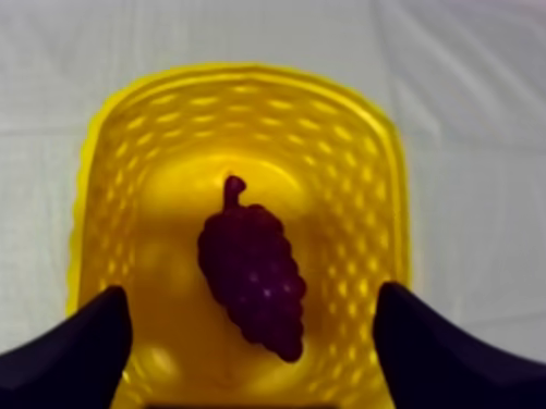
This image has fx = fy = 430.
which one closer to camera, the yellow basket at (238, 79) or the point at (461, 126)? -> yellow basket at (238, 79)
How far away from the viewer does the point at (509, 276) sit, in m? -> 0.349
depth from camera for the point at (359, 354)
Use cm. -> 25.9
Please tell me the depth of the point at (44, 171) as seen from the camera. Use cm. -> 30.2
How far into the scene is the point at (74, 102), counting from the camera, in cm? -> 31.8
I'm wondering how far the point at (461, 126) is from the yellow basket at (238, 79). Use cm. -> 24.6
